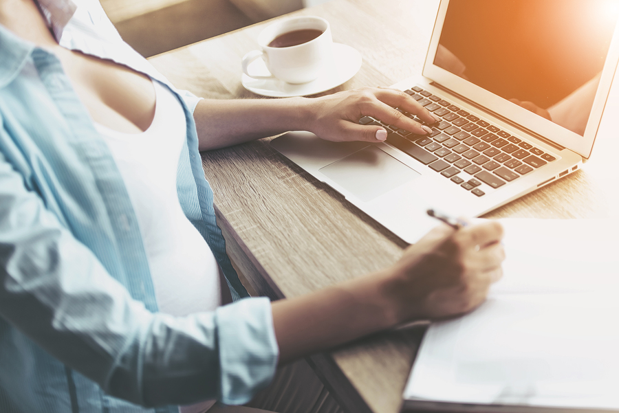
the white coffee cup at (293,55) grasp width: 9.5 centimeters.
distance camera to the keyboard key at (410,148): 72.7 centimeters.
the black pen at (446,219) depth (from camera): 54.9 centimeters.
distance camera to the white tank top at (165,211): 63.8 centimeters.
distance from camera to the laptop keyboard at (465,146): 71.0 centimeters.
